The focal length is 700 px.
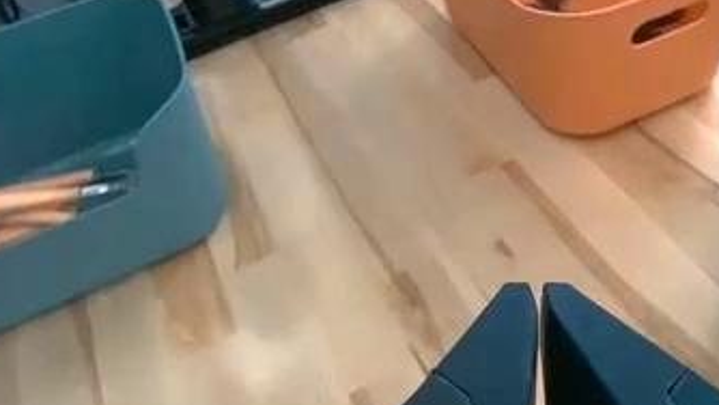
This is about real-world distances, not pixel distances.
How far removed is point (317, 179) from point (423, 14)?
0.730 ft

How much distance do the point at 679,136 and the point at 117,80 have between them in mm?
437

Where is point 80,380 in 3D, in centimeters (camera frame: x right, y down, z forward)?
(-16.8, 11.0, 46.8)

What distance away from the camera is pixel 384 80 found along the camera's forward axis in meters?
0.606

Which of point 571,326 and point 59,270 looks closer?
point 571,326

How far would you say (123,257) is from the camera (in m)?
0.497

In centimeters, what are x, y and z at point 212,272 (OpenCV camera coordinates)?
(-9.7, 4.8, 50.4)

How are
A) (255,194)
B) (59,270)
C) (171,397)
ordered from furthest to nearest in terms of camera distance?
1. (255,194)
2. (59,270)
3. (171,397)

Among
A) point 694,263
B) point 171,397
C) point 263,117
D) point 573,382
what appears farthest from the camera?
point 263,117

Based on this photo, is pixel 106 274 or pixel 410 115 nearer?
pixel 106 274

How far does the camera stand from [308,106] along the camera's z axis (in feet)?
1.992

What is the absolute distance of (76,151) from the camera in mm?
623

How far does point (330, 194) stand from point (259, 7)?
26.5 cm

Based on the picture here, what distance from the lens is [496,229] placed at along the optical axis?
463 mm

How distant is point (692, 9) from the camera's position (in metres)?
0.445

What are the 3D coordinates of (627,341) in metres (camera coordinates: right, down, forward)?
(0.032, 0.016, 0.079)

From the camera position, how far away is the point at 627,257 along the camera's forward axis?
1.375ft

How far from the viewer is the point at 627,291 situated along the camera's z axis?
40.2cm

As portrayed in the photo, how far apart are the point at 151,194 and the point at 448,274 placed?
19.3 centimetres

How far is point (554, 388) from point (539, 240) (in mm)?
368

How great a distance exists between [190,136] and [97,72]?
0.161 m

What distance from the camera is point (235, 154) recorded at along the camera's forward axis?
58.6 centimetres

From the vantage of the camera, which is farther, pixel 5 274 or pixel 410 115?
pixel 410 115
